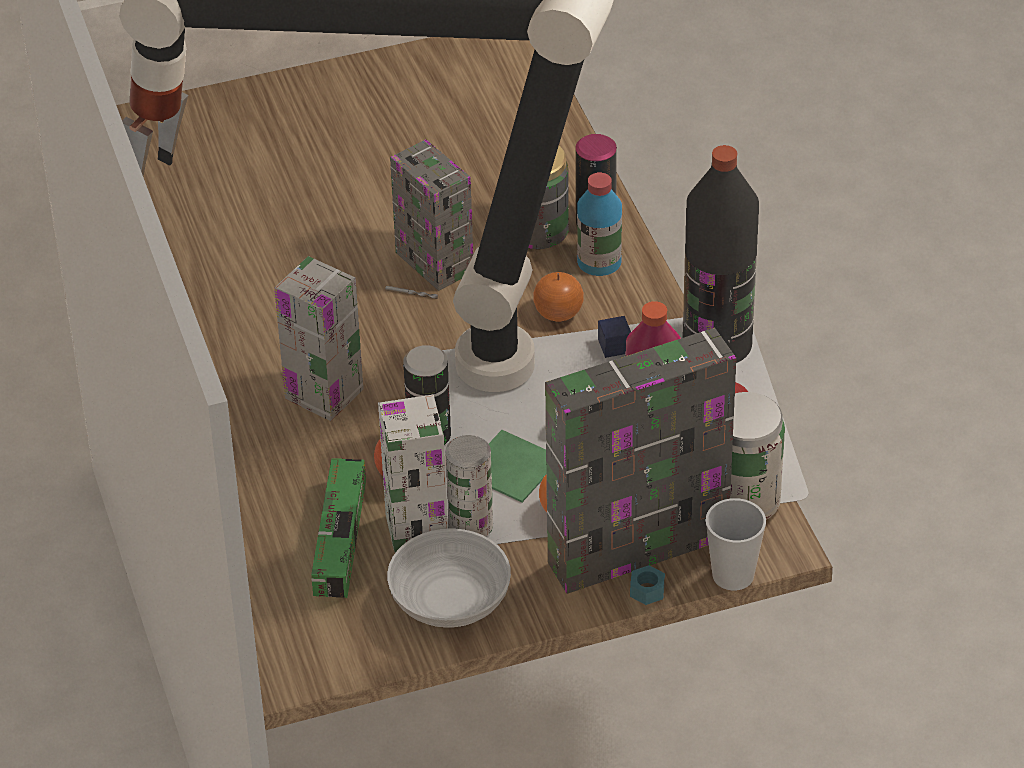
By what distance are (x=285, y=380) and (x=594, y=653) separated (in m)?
0.85

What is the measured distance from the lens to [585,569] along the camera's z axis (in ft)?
11.81

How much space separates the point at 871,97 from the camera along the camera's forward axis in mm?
5362

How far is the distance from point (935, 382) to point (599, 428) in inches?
59.81

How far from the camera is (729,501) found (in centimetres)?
359.3

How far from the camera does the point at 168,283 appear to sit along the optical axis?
3.26 meters

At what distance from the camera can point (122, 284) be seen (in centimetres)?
367.1

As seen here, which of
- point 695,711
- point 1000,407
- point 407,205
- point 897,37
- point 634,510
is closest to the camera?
point 634,510

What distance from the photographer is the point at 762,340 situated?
4.93 metres

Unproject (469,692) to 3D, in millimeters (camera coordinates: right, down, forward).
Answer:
(-60, 439, 4425)

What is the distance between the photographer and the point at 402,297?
156.99 inches

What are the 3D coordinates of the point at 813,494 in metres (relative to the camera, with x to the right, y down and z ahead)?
(0.455, 0.167, 4.690)

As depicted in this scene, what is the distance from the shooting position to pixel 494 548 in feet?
11.88

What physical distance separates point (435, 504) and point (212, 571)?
11.84 inches

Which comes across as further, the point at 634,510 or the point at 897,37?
the point at 897,37

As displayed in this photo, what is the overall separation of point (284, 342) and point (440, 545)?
1.109ft

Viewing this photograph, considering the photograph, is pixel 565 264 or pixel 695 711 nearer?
pixel 565 264
